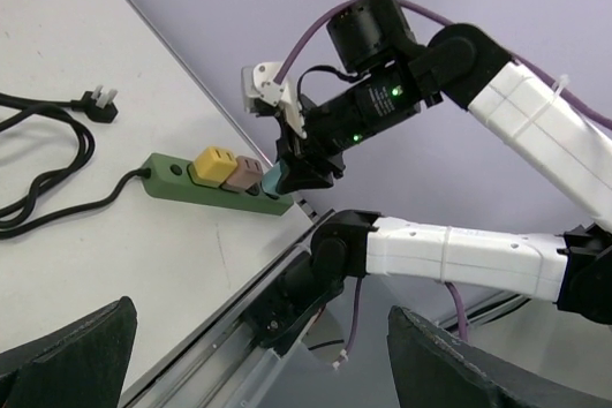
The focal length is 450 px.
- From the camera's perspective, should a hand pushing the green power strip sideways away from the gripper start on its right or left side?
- right
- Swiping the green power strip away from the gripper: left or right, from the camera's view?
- left
